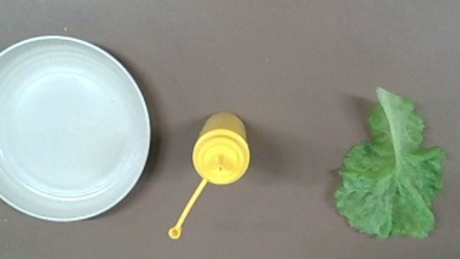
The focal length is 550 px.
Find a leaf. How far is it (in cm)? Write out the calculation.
Location: (390, 174)
Opposite edges: (371, 234), (420, 117)
Apparent size = sqrt((420 - 371)^2 + (234 - 117)^2) = 127 px
Actual size: about 13.7 cm
Distance from the camera = focal length * actual size / apparent size = 550 * 13.7 / 127 = 59.3 cm
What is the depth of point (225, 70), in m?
0.593
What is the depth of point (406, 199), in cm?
58.8
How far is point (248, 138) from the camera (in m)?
0.603
